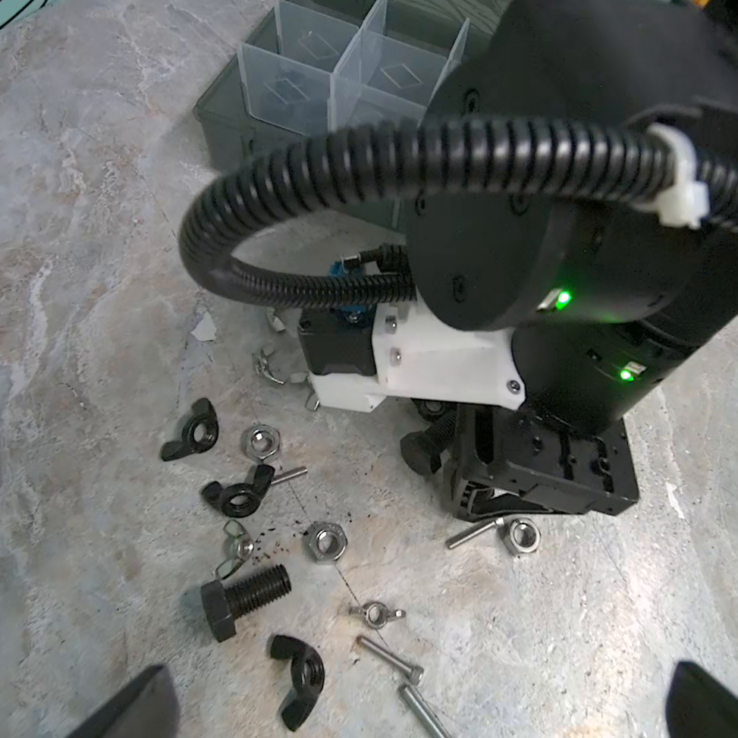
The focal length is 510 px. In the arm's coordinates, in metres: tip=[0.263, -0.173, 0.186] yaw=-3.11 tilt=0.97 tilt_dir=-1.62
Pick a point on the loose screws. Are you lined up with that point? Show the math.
Loose screws: pixel (425, 720)
Where the gripper would land if lowered vertically: (383, 681)
Gap right in the picture ≈ 0.020 m
Gap up in the picture ≈ -0.017 m
Picture right, in the arm's axes = (cos(yaw), sin(yaw)) = (cos(-3.11), sin(-3.11)) = (-1.000, -0.032)
Picture up, in the arm's axes = (-sin(yaw), cos(yaw)) = (0.032, -1.000)
Move = gap right × picture right + gap up × picture up = 0.020 × (-1.000, -0.032) + (-0.017) × (0.032, -1.000) = (-0.021, 0.016) m
Target = tip + move = (0.263, -0.173) + (-0.021, 0.016) = (0.242, -0.157) m
Length of the move = √((-0.021)² + 0.016²) = 0.026 m
Lined up (within 0.02 m)? 0.026 ≥ 0.02, so no
